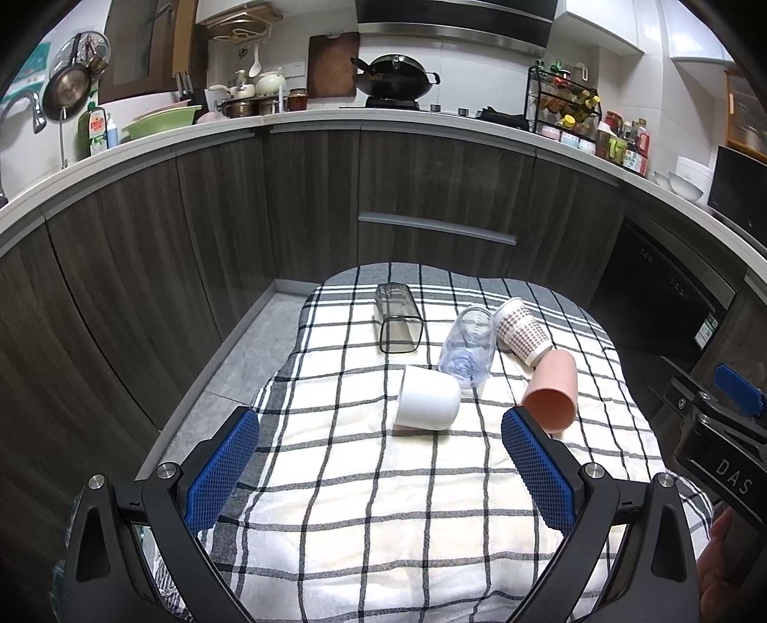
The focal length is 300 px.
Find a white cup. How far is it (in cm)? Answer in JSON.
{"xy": [430, 394], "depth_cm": 29.1}
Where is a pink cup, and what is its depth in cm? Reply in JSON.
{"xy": [550, 398], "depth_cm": 31.9}
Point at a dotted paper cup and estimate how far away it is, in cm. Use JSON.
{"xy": [517, 327], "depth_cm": 40.2}
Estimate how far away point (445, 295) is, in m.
0.546
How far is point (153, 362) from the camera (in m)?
0.613
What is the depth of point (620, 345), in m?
0.771
